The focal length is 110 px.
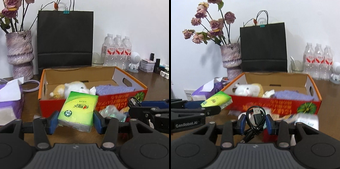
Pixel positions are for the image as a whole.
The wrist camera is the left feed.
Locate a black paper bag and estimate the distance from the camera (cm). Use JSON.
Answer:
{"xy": [65, 38], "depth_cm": 45.3}

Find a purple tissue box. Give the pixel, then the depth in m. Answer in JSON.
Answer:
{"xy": [3, 102], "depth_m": 0.213}

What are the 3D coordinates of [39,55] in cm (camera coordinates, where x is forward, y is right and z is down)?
(44.2, -19.2, -12.5)

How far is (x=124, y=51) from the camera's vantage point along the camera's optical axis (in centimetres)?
62.5

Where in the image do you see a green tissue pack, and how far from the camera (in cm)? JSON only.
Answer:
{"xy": [78, 109], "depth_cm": 14.6}

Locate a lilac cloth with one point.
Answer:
(114, 89)

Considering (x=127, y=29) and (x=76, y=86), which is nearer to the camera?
(x=76, y=86)

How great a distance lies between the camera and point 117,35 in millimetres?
593

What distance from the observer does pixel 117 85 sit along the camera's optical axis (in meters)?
0.487

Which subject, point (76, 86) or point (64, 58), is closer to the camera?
point (76, 86)

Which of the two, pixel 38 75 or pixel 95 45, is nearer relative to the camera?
pixel 38 75

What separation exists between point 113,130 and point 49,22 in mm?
473

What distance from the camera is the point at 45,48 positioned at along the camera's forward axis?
44.2 centimetres

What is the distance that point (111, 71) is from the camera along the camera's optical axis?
0.510 m

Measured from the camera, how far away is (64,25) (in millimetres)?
430

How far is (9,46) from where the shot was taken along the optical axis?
38.0 cm

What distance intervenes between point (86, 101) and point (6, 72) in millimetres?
585

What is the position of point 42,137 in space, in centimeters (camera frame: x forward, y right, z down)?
(6.6, -2.8, 3.6)

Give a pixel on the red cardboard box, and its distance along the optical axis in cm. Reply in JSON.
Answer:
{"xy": [106, 101], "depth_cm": 28.5}

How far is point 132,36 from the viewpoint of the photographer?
0.654m

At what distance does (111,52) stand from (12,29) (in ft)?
1.689

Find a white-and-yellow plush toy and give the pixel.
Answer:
(72, 89)

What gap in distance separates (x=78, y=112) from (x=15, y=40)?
16.59 inches
